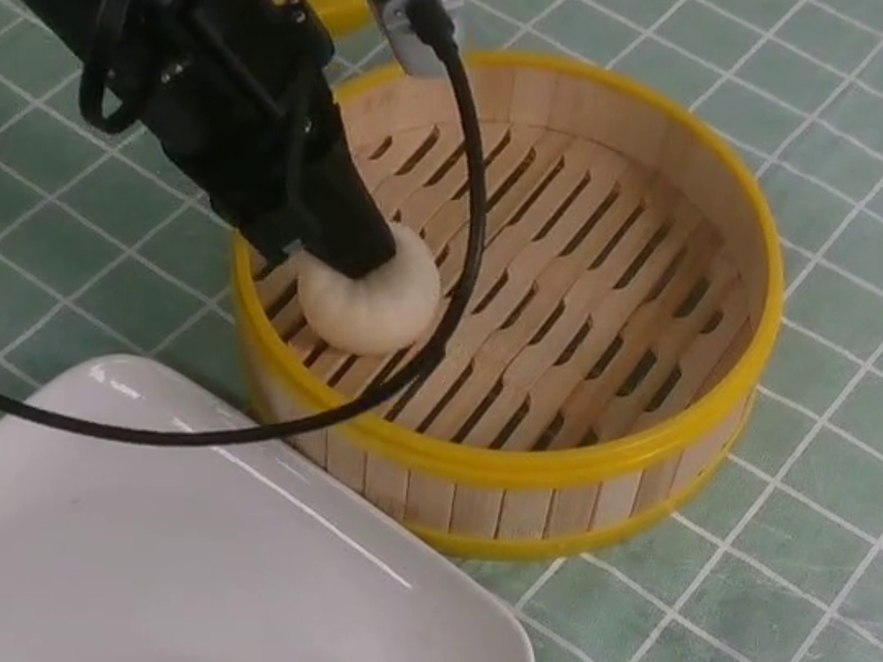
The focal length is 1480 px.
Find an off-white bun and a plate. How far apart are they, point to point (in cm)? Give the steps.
Off-white bun: at (367, 313), depth ≈ 58.3 cm
Plate: at (25, 644), depth ≈ 55.9 cm
Gap in the image plane ≈ 18.1 cm
Depth gap = 58.3 − 55.9 = 2.4 cm
Straight-line distance = √(gap in the image plane² + depth gap²) = √(18.1² + 2.4²) = 18.3 cm
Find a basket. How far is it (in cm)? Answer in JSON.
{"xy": [564, 431], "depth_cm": 59.5}
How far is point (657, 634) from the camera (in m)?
0.578
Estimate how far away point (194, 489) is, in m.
0.598
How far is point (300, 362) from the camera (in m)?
0.566
